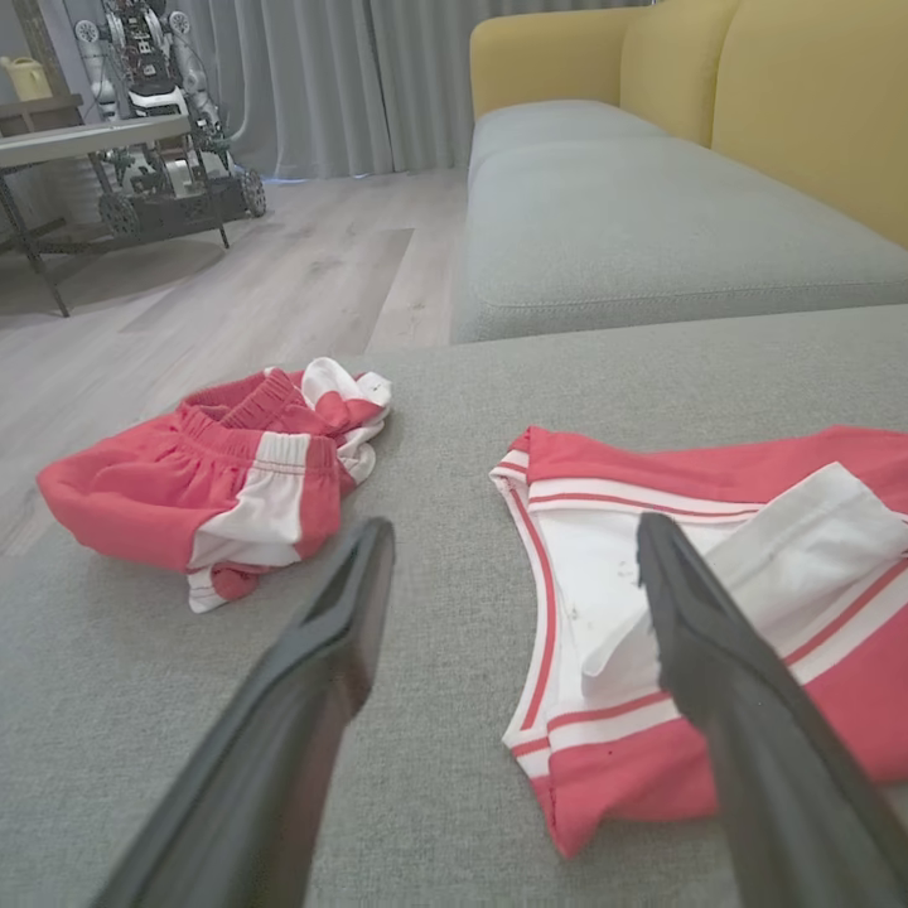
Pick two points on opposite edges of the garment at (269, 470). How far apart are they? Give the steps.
True size ~ 16.4 cm
Edges: (103, 552), (386, 413)
Apparent size = sqrt((386 - 103)**2 + (552 - 413)**2) = 315 px
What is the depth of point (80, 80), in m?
2.54
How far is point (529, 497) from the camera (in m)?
0.31
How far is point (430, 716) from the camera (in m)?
0.23
